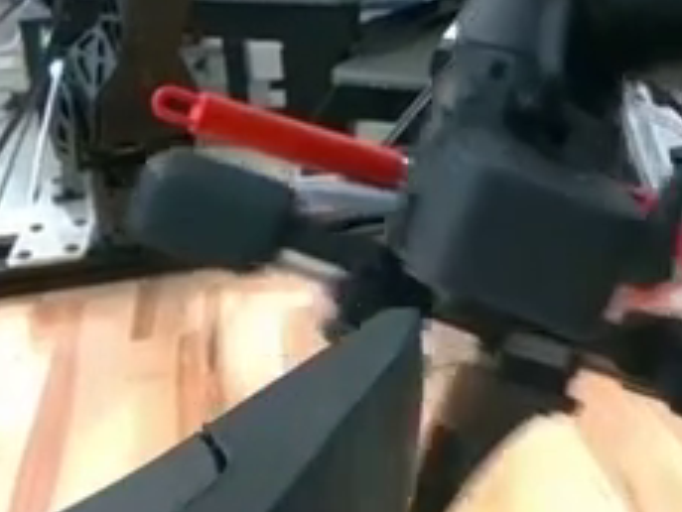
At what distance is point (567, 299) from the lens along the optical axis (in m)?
0.226

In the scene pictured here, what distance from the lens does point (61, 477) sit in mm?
492

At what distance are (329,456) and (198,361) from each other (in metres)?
0.514

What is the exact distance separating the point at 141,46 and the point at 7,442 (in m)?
0.223

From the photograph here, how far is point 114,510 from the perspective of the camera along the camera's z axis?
6.9 centimetres

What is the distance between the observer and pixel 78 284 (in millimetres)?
698

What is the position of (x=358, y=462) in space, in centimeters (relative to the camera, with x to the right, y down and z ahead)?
(0.2, 1.7, 8.4)

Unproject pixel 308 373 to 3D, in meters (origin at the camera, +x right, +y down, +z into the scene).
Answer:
(-0.002, 0.011, 0.091)

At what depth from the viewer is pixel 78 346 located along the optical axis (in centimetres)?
62.0

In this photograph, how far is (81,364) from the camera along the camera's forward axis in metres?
0.594

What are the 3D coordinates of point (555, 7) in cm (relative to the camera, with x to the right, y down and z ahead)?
(5.7, -6.7, 25.0)

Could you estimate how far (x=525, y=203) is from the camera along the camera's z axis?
22.5 centimetres

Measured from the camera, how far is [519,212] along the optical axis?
226mm

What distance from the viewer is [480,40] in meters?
0.257
